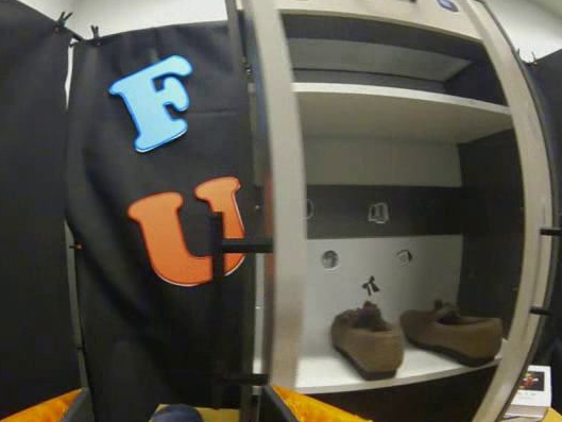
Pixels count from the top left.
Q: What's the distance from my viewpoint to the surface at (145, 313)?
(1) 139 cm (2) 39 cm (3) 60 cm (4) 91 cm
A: (4)
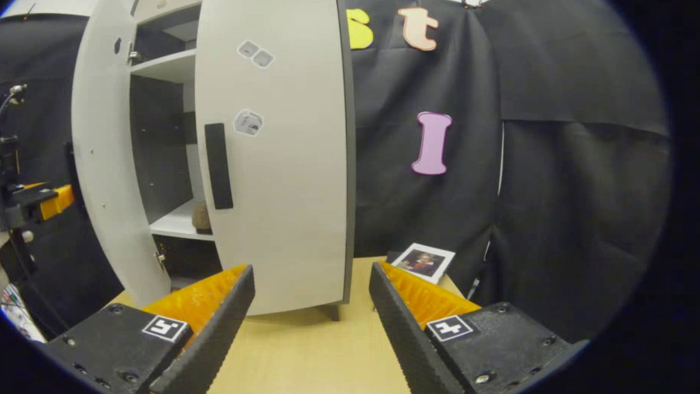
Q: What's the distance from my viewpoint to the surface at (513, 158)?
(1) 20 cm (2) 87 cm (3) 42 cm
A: (2)
